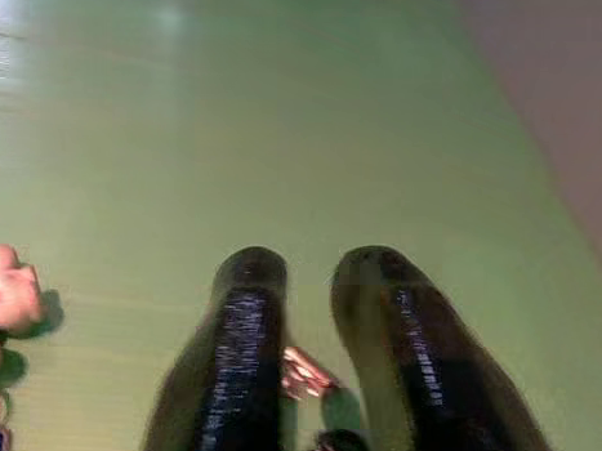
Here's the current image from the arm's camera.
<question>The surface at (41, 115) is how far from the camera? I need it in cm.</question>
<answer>Somewhere near 23.8 centimeters.</answer>
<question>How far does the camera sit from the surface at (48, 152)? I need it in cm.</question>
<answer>That's 22.1 centimeters.</answer>
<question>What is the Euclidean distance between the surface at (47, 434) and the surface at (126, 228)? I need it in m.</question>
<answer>That's roughly 0.082 meters.</answer>
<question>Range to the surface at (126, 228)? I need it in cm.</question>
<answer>Approximately 19.8 centimeters.</answer>
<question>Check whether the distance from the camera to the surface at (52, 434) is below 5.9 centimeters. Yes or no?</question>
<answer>no</answer>
